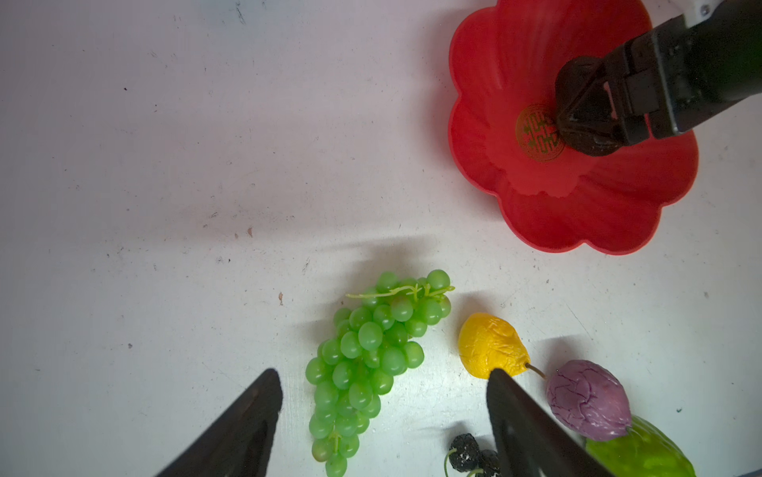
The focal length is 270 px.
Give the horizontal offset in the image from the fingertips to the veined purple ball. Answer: Right: 176 mm.
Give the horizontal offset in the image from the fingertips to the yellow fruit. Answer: Right: 91 mm.
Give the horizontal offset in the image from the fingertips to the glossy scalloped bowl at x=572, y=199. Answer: Right: 206 mm.
